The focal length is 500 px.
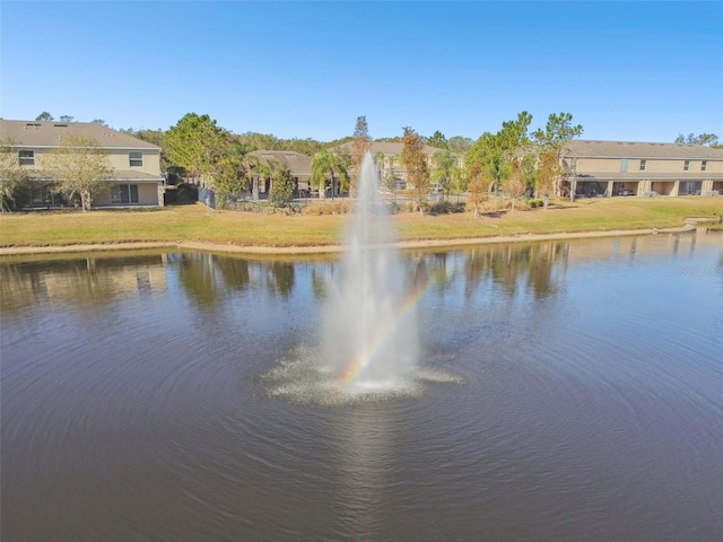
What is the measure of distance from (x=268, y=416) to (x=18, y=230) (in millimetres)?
42190

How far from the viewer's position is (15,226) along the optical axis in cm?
4584

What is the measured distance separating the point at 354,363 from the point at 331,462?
619 cm

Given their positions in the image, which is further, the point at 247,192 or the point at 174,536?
the point at 247,192

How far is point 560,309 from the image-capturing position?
25844mm

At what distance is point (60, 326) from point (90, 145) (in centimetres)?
3822

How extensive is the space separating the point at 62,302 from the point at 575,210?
184ft

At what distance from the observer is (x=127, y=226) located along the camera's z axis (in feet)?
160

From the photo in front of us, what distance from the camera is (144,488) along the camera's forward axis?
11812 mm

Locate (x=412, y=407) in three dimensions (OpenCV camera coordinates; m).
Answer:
(1.57, 4.16, 15.32)

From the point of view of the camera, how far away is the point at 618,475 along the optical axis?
40.0 feet

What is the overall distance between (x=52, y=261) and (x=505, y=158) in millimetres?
58165

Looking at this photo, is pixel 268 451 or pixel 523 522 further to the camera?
pixel 268 451

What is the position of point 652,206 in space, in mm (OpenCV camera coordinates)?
(39707, -8867, 68500)

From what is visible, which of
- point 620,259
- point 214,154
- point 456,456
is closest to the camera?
point 456,456

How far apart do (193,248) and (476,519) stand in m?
40.2

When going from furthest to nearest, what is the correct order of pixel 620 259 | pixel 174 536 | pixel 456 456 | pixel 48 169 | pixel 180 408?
pixel 48 169 > pixel 620 259 > pixel 180 408 > pixel 456 456 > pixel 174 536

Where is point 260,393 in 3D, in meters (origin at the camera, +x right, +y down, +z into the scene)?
(-3.27, 3.96, 16.22)

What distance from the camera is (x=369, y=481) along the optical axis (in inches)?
473

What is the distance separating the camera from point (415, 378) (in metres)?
17.4

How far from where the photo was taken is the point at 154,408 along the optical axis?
50.9 ft

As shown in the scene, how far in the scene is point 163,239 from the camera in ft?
157

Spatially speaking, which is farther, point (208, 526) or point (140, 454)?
point (140, 454)
